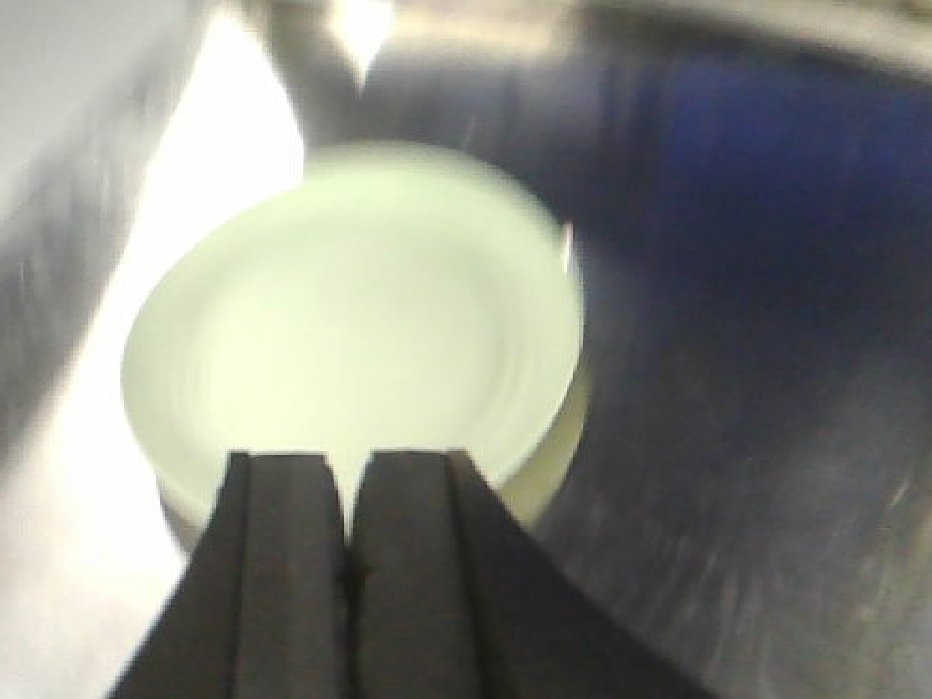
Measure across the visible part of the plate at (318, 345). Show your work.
Actual size ≈ 21.9 cm
Edge pixels: (122, 359), (583, 327)
Size in pixels = √((583 − 122)² + (359 − 327)²) = 462 px
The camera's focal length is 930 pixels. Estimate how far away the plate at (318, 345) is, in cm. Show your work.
Depth = focal length × actual size ÷ size in pixels = 930 × 21.9 ÷ 462 = 44.1 cm
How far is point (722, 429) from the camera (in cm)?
40.2
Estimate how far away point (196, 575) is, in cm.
9.1
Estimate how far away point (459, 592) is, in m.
0.090
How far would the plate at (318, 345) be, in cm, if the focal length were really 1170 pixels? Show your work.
Depth = focal length × actual size ÷ size in pixels = 1170 × 21.9 ÷ 462 = 55.5 cm
